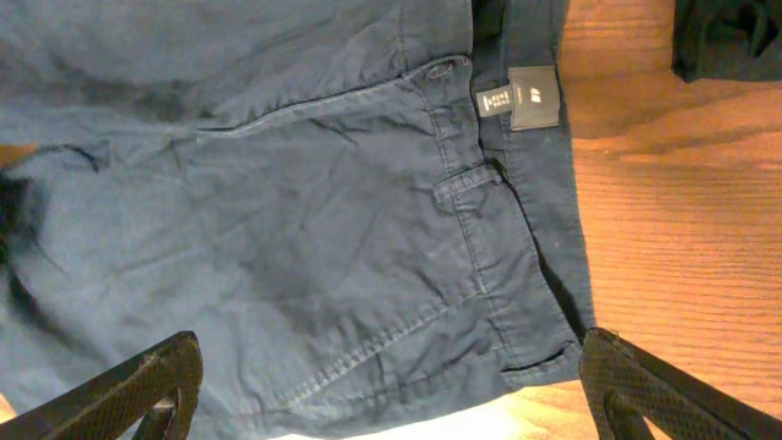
If the end effector travels 47 centimetres straight along where it's pointed, does it stop short of the navy fabric @ column 270, row 197? Return a boolean. Answer: False
Quick one: is the navy fabric @ column 270, row 197 leftward of the tool tip? Return a boolean. Answer: True
